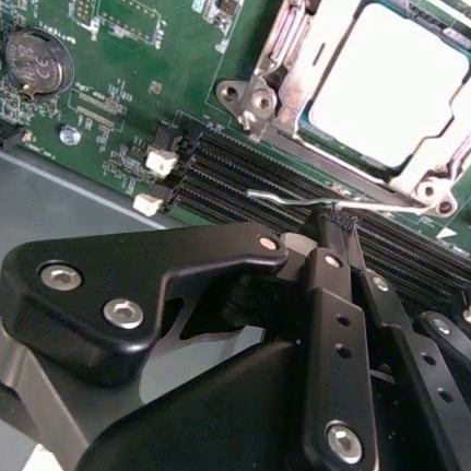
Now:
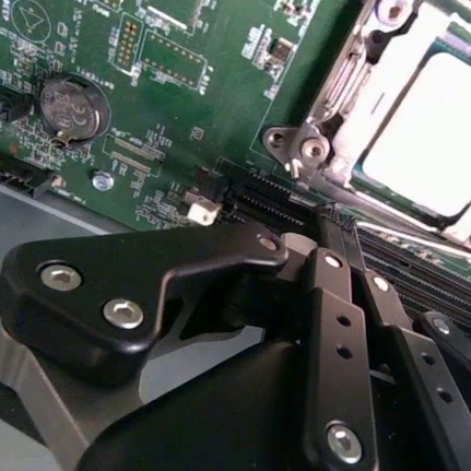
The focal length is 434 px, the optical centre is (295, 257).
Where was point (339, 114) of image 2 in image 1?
[283, 65]
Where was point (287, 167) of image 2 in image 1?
[240, 120]
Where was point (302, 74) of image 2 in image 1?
[249, 28]
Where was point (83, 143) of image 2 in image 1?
[48, 97]
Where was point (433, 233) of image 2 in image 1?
[381, 185]
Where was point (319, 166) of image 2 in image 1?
[269, 118]
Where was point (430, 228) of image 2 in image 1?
[377, 180]
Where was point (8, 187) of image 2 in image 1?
out of view
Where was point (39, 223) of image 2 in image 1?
[12, 177]
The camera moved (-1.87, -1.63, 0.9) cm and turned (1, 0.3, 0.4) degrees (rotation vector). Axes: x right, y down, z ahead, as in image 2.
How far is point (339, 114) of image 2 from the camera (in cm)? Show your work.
In image 1: (283, 65)
Lens distortion: small
With the camera's turn undone = (283, 65) rotated by (-1, -0.3, -0.4) degrees = (280, 74)
Shift in x = 280 - 339 = -59 px
Pixels from centre = 280 - 295 = -15 px
Depth = (focal length · move right - pixels from centre · move ahead) / shift = (434 · (-1.87) - (-15) · 0.9) / (-59) = (-811.58 - (-13.5)) / (-59) = -798.08 / (-59) = 13.5 cm
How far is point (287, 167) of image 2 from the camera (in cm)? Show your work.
In image 1: (240, 120)
Lens distortion: small
With the camera's turn undone = (240, 120) rotated by (-1, -0.3, -0.4) degrees = (237, 129)
Shift in x = 237 - 287 = -50 px
Pixels from centre = 237 - 295 = -58 px
Depth = (focal length · move right - pixels from centre · move ahead) / shift = (434 · (-1.87) - (-58) · 0.9) / (-50) = (-811.58 - (-52.2)) / (-50) = -759.38 / (-50) = 15.2 cm
